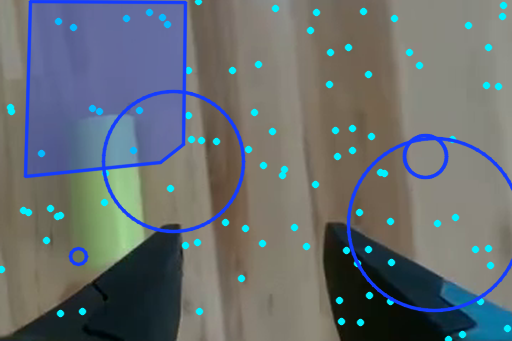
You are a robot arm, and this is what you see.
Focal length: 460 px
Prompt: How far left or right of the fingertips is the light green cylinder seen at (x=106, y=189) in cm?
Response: 5.4 cm to the left

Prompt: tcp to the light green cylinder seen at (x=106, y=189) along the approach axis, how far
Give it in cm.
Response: About 7.1 cm

